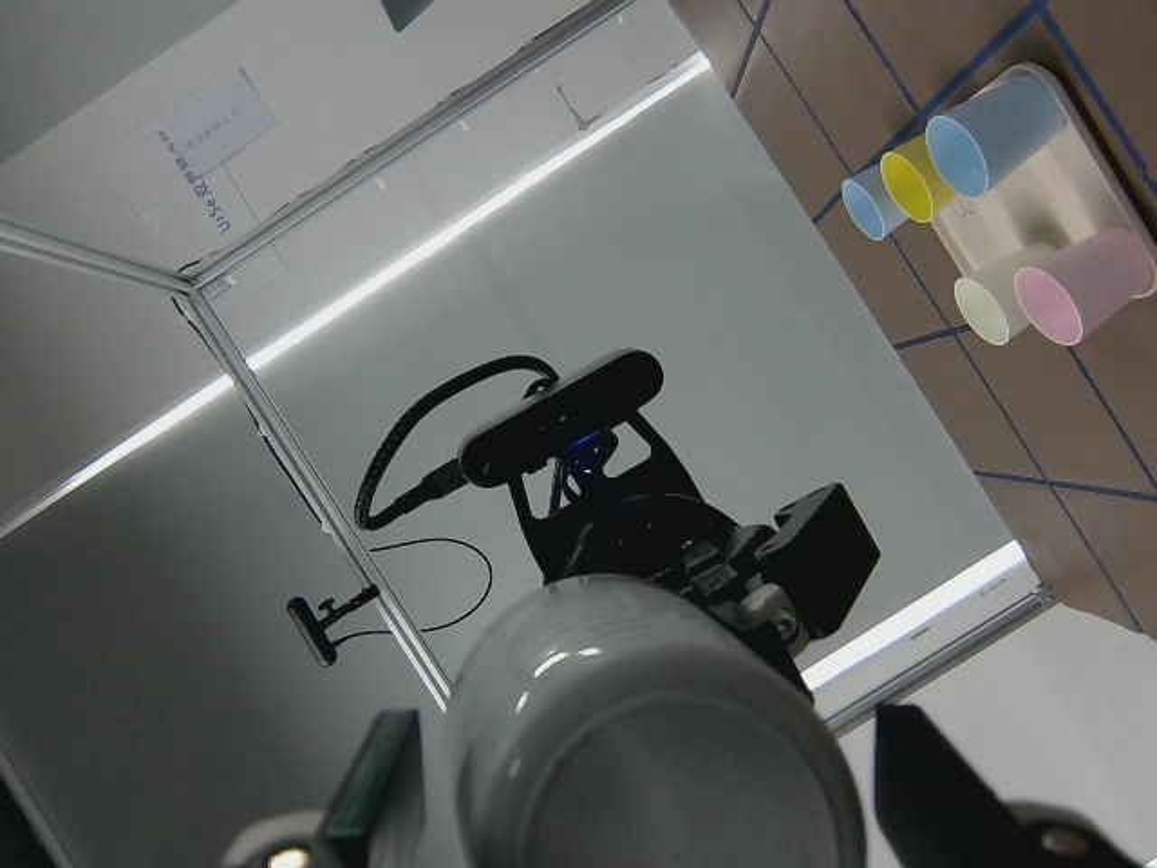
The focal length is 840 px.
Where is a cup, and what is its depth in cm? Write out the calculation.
Location: (1067, 293)
Edges: (1069, 247), (1106, 321)
Size in pixels = sqrt((1106 - 1069)^2 + (321 - 247)^2) = 83 px
True size: about 6.7 cm
Depth = focal length * true size / size in pixels = 840 * 6.7 / 83 = 67.8 cm
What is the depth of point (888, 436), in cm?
258.1
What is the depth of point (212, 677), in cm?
262.4
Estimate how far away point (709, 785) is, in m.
0.129
